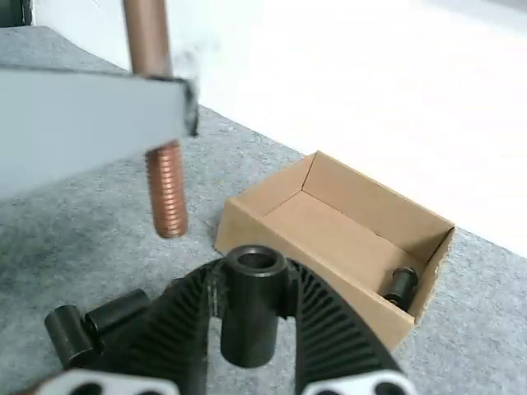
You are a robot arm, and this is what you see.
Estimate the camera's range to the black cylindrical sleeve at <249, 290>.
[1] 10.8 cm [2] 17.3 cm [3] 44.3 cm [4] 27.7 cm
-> 1
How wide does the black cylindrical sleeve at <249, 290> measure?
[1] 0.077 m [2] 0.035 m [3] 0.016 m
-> 3
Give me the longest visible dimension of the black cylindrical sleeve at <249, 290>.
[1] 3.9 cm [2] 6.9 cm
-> 1
